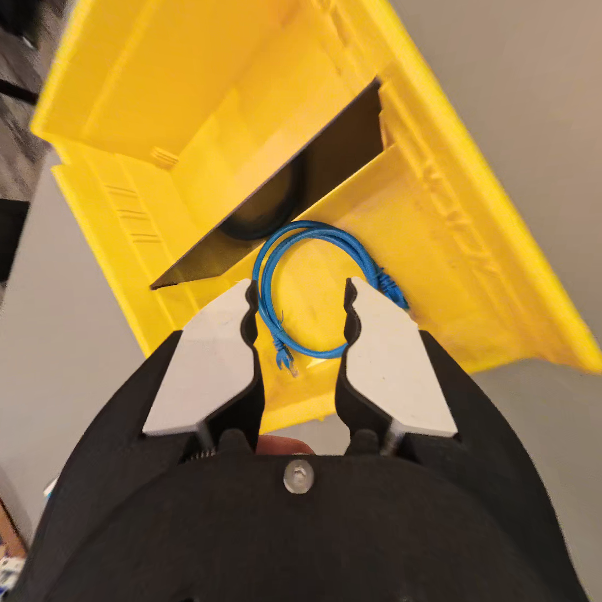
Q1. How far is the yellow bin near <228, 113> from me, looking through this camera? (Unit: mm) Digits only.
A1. 230

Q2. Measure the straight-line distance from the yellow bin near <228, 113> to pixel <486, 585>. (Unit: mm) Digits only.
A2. 302

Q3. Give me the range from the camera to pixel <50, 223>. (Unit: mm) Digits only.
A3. 409

